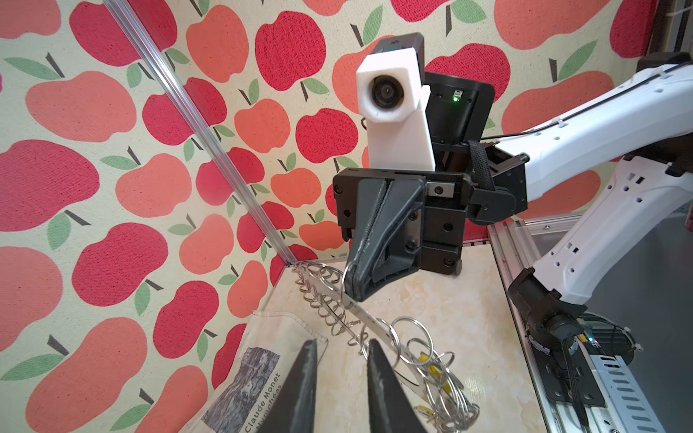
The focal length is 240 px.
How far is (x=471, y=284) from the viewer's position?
1.945ft

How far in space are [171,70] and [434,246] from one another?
33.34 inches

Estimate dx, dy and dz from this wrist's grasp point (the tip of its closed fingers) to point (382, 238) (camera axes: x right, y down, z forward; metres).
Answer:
(0.024, -0.037, 0.045)

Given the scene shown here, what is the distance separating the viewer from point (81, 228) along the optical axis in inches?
19.99

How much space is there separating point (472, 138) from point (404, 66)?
137 mm

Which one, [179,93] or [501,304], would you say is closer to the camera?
[501,304]

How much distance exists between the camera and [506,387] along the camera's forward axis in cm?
42.4

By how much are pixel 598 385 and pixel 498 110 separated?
49.4cm

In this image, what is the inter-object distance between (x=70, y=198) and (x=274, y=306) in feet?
1.852

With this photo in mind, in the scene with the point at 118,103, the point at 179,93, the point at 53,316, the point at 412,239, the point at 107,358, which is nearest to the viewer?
the point at 412,239

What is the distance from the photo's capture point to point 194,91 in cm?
71.2

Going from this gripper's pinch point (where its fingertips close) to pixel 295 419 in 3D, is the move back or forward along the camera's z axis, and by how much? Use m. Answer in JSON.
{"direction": "back", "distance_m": 0.034}

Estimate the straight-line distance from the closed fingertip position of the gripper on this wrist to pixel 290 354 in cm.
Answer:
56.7

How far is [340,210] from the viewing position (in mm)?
211

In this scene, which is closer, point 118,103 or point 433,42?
point 433,42

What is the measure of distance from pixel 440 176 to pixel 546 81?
1.697 ft

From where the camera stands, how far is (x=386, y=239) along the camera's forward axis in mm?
143

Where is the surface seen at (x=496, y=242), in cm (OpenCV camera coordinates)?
(41.8, 7.7, 65.1)

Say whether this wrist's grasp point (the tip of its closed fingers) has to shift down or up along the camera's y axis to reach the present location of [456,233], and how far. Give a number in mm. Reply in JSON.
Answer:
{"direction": "up", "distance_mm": 37}

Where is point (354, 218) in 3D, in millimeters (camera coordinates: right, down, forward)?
(12, 5, 209)

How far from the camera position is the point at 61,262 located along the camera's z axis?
475 millimetres

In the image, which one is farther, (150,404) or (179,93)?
(179,93)

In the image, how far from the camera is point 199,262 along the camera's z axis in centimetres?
70.8

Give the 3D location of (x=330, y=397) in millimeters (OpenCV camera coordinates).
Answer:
(-24, 379, 529)

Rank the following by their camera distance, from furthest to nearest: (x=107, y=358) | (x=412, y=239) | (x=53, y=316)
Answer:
(x=107, y=358) → (x=53, y=316) → (x=412, y=239)

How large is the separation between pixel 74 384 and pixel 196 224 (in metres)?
0.384

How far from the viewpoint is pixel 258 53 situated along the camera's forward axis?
601 mm
